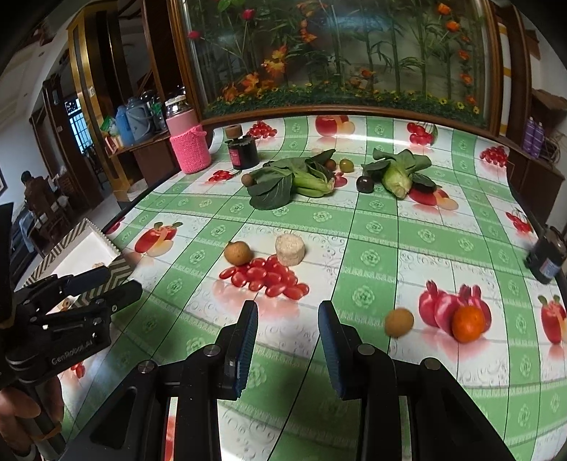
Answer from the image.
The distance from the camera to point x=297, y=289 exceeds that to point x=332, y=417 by 3.6 inches.
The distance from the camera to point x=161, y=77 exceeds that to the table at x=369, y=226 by 33.5 inches.
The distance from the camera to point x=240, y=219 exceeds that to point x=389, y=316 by 6.0 inches.
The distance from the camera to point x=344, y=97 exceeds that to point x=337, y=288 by 32.6 inches.
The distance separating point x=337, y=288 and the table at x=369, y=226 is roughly 4.0 inches.
